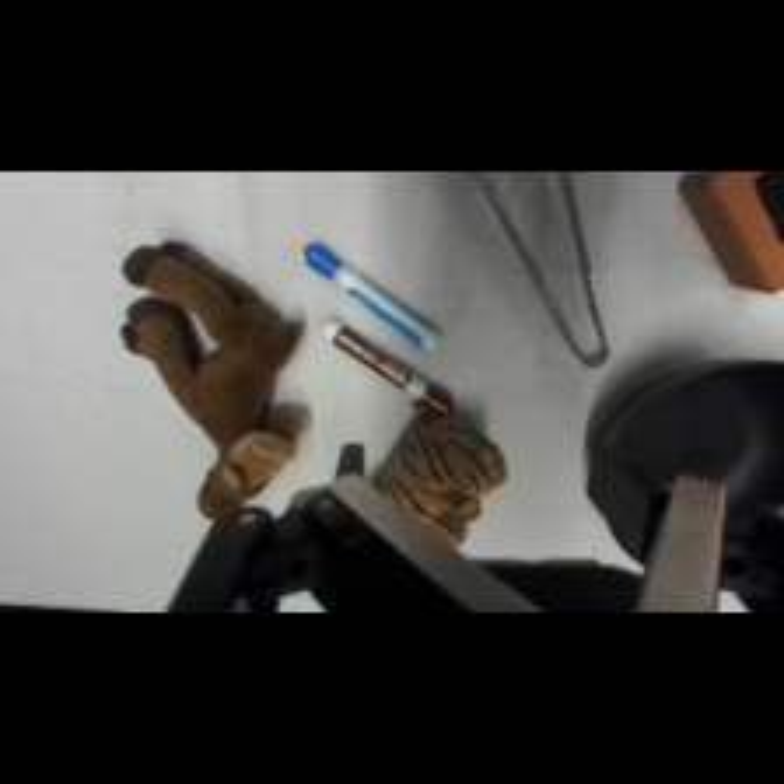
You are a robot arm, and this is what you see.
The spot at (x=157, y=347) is four centimetres above the table.
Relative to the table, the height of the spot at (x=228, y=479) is six centimetres.
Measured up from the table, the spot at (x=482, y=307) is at zero centimetres.
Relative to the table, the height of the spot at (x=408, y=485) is five centimetres.
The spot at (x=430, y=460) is five centimetres above the table.
